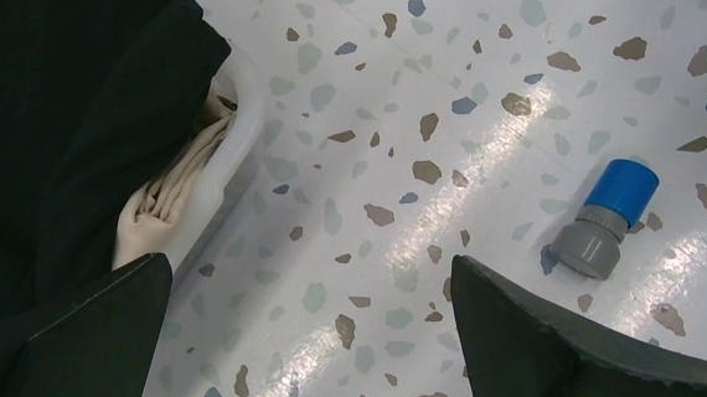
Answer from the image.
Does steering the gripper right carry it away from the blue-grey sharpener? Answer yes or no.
No.
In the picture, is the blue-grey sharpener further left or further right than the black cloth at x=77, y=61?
Right.
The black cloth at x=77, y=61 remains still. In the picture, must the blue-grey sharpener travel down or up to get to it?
Up.
